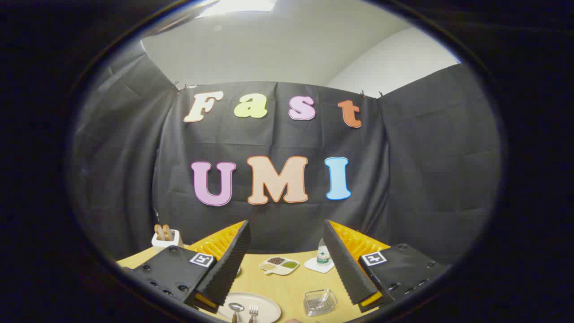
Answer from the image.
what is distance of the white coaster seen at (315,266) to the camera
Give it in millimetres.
About 537 mm.
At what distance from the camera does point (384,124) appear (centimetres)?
About 91.0 cm.
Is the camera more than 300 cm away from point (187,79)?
Nope.
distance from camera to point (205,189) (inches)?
About 29.1 in.
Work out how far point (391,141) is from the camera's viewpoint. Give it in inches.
About 33.6 in.
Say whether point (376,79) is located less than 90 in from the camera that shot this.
Yep.
